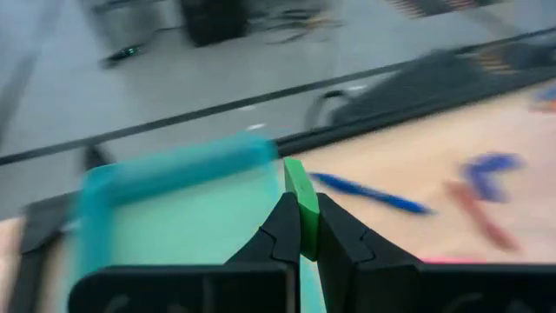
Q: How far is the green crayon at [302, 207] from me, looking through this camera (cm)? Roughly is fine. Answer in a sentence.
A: The distance from the camera to the green crayon at [302, 207] is 9 cm.
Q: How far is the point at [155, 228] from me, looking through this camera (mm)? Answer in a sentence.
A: The distance between the lens and the point at [155, 228] is 303 mm.
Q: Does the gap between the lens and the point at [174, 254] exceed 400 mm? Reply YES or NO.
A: NO.
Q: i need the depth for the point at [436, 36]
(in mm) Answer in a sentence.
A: The distance from the camera to the point at [436, 36] is 2282 mm.
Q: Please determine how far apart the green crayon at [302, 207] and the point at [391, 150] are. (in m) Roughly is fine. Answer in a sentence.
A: The 3D distance between the green crayon at [302, 207] and the point at [391, 150] comes to 0.31 m.
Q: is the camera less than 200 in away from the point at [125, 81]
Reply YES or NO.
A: YES.
